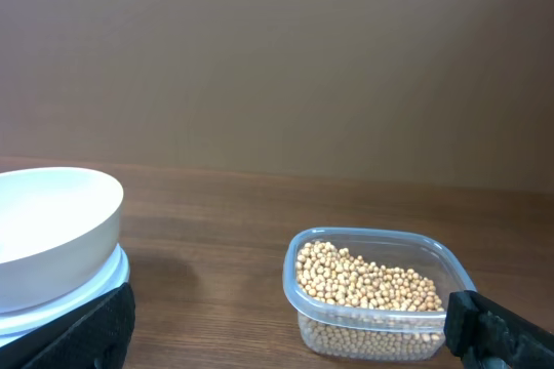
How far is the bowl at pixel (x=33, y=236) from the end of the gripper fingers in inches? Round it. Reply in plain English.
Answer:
15 inches, roughly.
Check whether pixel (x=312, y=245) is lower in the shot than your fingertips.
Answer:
No.
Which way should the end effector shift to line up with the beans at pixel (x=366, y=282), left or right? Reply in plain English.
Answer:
Should be right.
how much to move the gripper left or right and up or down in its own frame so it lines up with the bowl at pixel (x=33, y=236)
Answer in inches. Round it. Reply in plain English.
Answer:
Shift 11 inches left and 5 inches down.
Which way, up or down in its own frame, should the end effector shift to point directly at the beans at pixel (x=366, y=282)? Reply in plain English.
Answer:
Shift down.
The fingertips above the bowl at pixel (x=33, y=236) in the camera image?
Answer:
No.
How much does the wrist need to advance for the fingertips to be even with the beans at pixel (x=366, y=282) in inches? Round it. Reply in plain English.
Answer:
The beans at pixel (x=366, y=282): 7 inches.
